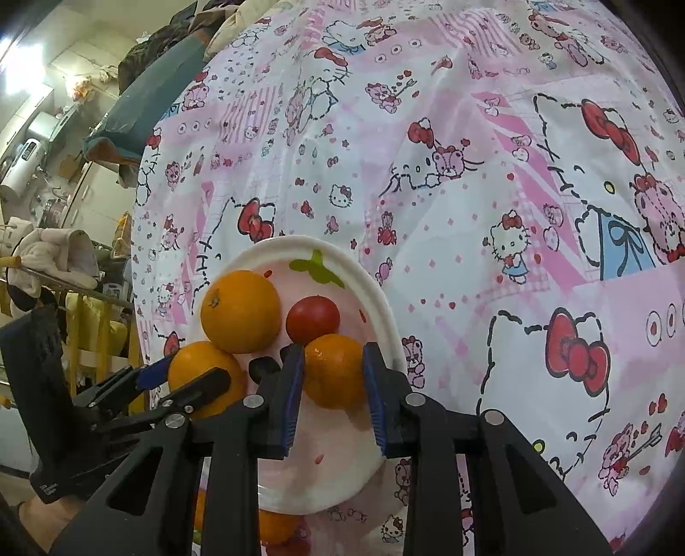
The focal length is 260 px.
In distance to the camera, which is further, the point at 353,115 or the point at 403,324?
the point at 353,115

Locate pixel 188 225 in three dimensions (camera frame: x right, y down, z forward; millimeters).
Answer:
(-172, -71, 278)

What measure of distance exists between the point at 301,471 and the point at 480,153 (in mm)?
244

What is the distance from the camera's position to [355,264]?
15.1cm

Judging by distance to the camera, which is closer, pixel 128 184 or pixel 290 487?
pixel 290 487

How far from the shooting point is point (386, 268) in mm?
160

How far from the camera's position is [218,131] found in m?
0.30

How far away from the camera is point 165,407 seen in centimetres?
12.0

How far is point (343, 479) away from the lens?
4.70 inches

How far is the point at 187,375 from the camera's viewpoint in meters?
0.16

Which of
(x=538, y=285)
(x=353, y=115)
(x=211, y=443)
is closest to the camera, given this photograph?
(x=211, y=443)

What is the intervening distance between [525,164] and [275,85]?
0.33 meters

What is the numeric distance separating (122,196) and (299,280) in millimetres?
2625

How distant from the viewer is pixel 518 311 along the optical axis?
0.335 feet

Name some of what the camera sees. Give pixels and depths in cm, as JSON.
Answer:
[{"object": "small mandarin", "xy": [334, 369], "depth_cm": 12.9}]

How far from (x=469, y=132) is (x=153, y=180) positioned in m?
0.41

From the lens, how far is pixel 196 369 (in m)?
0.16

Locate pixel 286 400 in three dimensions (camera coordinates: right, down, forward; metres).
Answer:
(-0.015, 0.038, 0.081)
